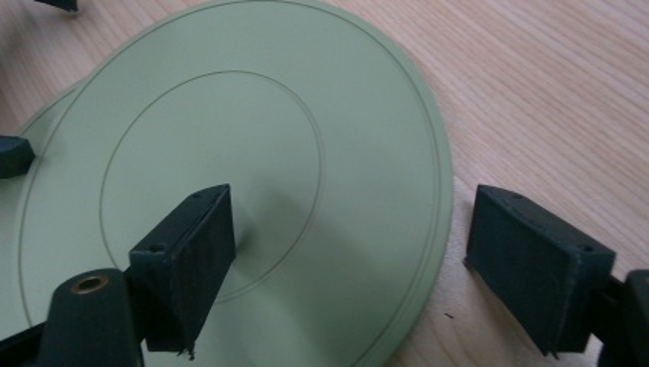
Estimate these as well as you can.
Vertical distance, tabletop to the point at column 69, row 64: 0 mm
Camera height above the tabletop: 113 mm
